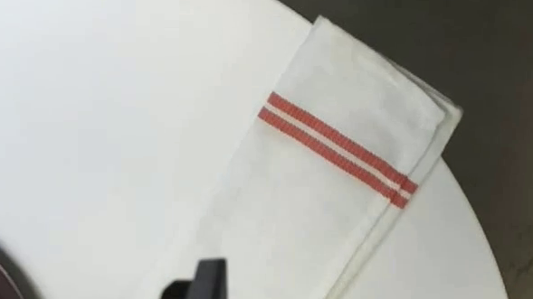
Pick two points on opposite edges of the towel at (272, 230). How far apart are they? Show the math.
Physical size: about 13.7 cm
Endpoints: (215, 191), (348, 281)
Size in the image = sqrt((348 - 215)^2 + (281 - 191)^2) = 161 px
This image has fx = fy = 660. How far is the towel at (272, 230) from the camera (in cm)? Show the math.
Depth = focal length * physical size / size in the image = 660 * 13.7 / 161 = 56.2 cm
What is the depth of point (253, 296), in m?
0.583
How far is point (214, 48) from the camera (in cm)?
52.8
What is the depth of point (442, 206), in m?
0.546
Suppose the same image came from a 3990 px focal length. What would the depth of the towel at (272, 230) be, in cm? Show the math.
Depth = focal length * physical size / size in the image = 3990 * 13.7 / 161 = 339.5 cm
